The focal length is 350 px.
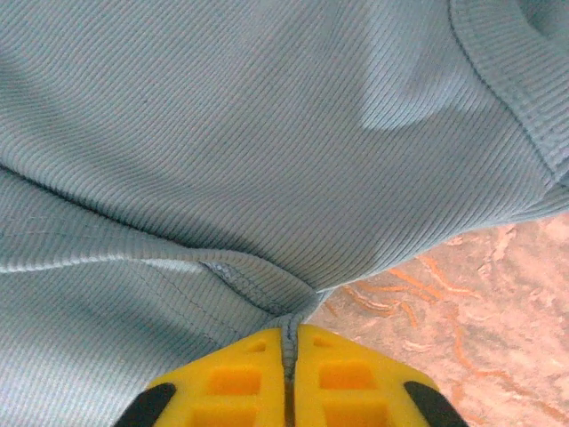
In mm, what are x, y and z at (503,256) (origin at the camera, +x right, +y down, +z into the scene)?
(68, 13, 108)

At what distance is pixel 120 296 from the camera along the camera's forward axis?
4.17 inches

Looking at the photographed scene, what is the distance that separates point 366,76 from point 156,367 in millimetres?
105

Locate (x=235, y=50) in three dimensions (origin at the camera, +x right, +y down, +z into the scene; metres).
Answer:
(-0.015, -0.050, 0.105)

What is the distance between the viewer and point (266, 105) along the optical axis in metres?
0.105

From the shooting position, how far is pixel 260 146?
106mm

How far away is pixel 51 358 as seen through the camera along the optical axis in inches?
3.98

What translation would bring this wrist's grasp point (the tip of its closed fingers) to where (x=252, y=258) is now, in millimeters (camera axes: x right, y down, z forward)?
(-11, -23, 7)

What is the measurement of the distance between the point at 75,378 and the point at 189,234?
53mm

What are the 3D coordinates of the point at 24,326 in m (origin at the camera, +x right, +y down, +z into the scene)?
(-0.078, 0.034, 0.103)

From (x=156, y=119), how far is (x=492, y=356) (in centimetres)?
13.0

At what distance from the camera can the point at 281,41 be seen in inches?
4.08

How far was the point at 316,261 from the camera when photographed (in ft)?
0.333

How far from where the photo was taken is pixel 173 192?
106mm

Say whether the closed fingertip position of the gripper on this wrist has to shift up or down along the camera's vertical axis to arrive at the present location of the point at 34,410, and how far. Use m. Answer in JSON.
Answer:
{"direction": "down", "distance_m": 0.023}

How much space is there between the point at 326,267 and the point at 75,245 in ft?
0.241

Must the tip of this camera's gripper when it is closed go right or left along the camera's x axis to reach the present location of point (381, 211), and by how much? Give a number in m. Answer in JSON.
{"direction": "right", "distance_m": 0.027}

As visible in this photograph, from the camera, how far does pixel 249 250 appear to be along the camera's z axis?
10.3cm

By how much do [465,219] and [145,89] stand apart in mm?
104

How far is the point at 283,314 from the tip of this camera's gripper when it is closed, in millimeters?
12

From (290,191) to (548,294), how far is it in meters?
0.088

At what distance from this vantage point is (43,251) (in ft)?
0.326
